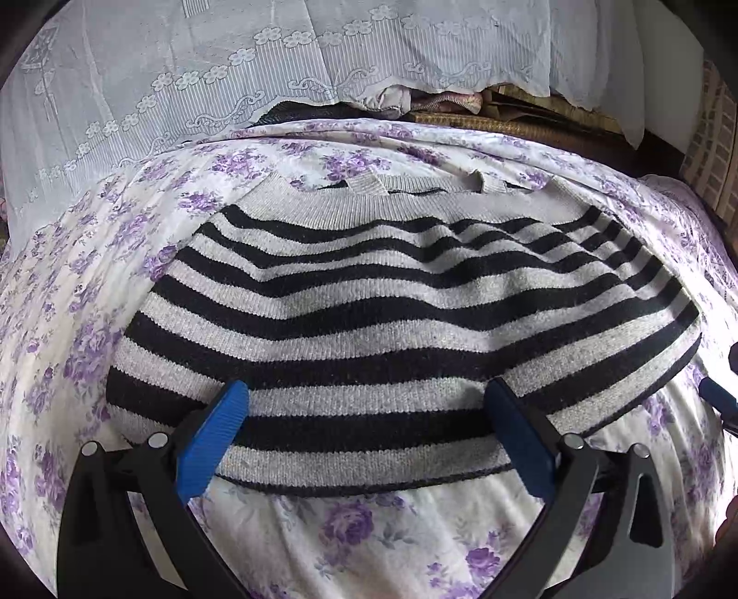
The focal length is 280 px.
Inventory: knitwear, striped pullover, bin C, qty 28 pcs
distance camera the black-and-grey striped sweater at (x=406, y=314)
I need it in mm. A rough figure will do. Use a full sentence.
Along the camera's viewing axis, the black-and-grey striped sweater at (x=406, y=314) is 133mm out.
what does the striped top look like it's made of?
Knitted yarn, maybe wool
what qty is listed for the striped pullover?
The listed quantity is 28 pcs.
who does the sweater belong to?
Can't tell who owns the sweater from a photo.
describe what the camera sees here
A black-and-grey striped sweater lies on a white sheet with purple flowers, with gripper jaws in front and a white lace-patterned cloth behind.
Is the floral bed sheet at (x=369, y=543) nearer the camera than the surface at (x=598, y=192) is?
yes
